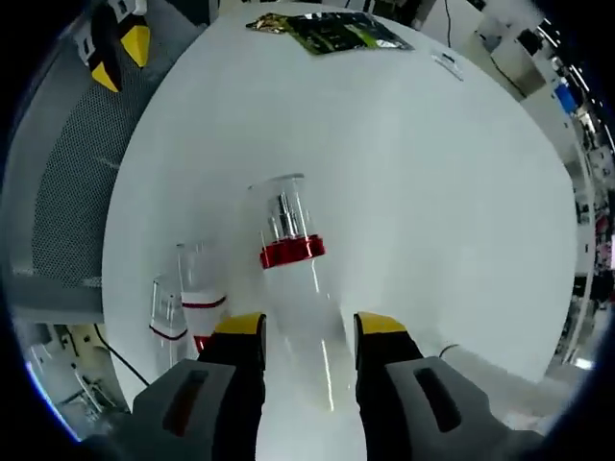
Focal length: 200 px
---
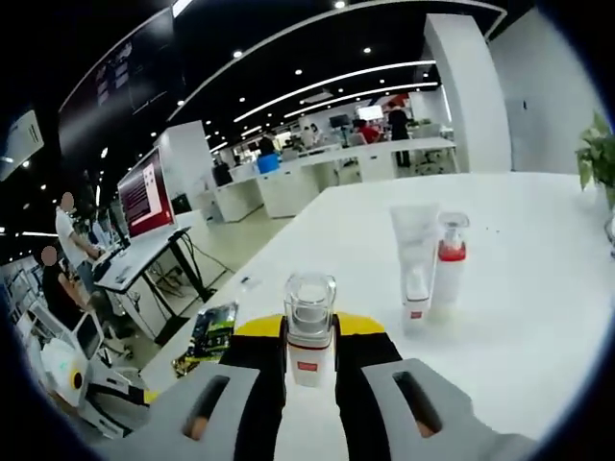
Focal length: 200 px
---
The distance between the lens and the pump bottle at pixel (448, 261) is 7.7 inches.
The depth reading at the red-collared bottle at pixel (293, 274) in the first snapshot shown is 4.1 inches.
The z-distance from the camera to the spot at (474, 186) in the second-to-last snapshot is 6.2 inches.
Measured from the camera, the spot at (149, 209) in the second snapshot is 18.5 inches away.
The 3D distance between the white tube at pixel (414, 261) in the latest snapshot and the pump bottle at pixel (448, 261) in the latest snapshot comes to 1.7 inches.
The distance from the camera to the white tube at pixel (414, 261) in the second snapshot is 8.6 inches.
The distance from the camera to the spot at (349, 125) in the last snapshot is 193.2 inches.
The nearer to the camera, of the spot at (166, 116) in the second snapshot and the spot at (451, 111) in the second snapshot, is the spot at (451, 111) in the second snapshot.
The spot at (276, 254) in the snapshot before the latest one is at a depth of 4.2 inches.
